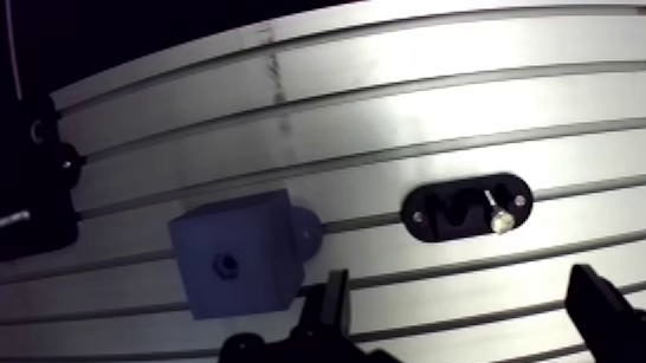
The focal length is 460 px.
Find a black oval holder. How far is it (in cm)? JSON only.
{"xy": [440, 215], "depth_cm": 34.3}
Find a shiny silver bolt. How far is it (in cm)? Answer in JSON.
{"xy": [497, 215], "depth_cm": 30.5}
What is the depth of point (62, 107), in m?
0.34
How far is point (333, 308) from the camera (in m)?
0.14
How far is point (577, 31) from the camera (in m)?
0.32
